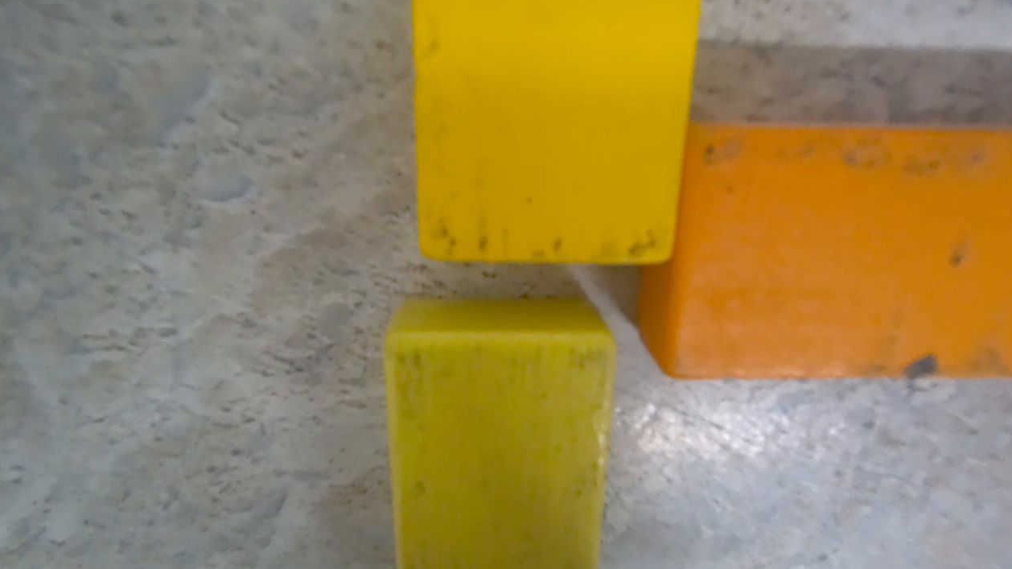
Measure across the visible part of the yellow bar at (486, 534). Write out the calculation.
Physical size ≈ 2.7 cm
Edges: (395, 534), (600, 534)
Size in the image = 600 - 395 = 205 px
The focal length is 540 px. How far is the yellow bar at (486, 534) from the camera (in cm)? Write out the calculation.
Depth = focal length × physical size / size in the image = 540 × 2.7 / 205 = 7.1 cm
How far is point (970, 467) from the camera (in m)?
0.085
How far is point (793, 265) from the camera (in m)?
0.062
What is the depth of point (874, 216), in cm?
6.0
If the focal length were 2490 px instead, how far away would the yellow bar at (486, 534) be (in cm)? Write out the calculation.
Depth = focal length × physical size / size in the image = 2490 × 2.7 / 205 = 32.8 cm
